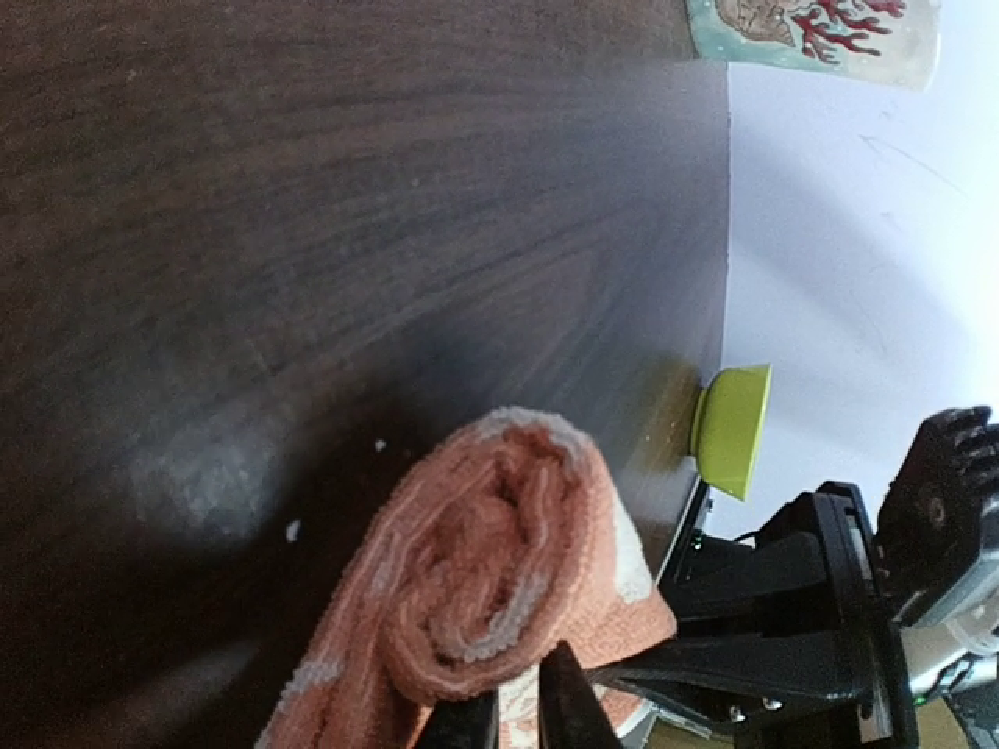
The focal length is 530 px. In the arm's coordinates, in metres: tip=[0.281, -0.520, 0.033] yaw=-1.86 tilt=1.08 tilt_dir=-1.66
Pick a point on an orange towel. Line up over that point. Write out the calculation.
Orange towel: pixel (501, 553)
Going straight down, the gripper lands at: (416, 621)
Error right in the picture ≈ -0.005 m, after correcting for the viewing angle (in raw pixels, the point is right of the landing spot)
Error up in the picture ≈ 0.028 m
Picture right, in the arm's axes = (cos(yaw), sin(yaw)) = (cos(-1.86), sin(-1.86)) = (-0.285, -0.958)
Picture up, in the arm's axes = (-sin(yaw), cos(yaw)) = (0.958, -0.285)
Move = error right × picture right + error up × picture up = -0.005 × (-0.285, -0.958) + 0.028 × (0.958, -0.285) = (0.028, -0.003) m
Goal = tip + move = (0.281, -0.520) + (0.028, -0.003) = (0.309, -0.523) m
Length of the move = √(0.028² + (-0.003)²) = 0.028 m
Lined up to begin with (within 0.02 m)? 0.028 ≥ 0.02, so no
